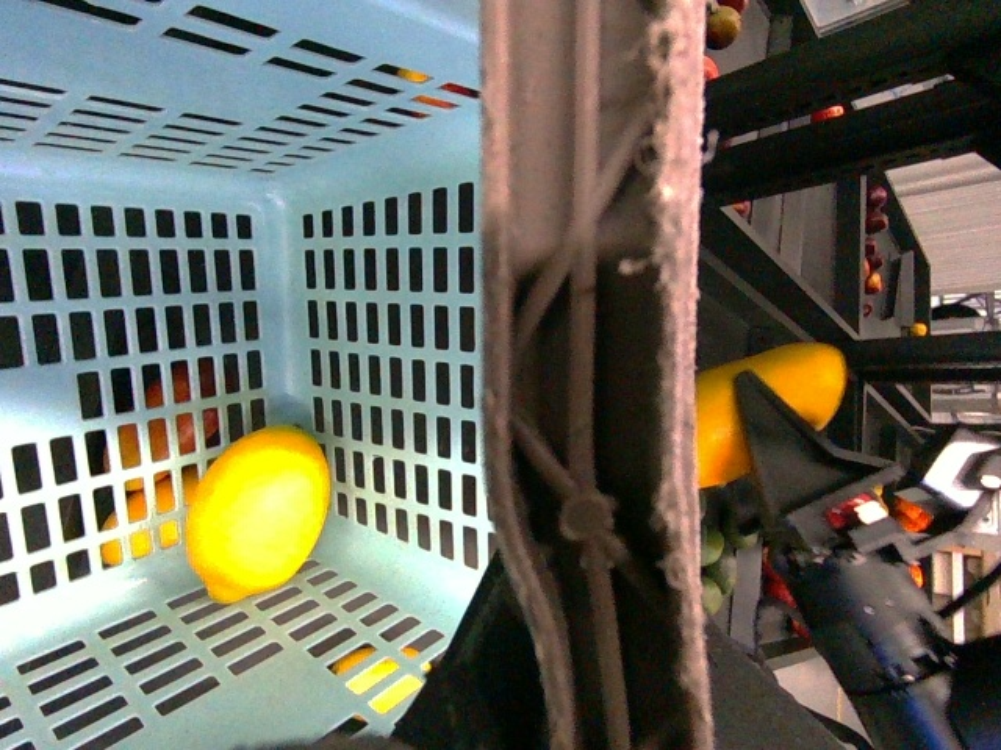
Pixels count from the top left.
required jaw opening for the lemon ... 0.085 m
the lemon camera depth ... 0.295 m
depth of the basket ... 0.301 m
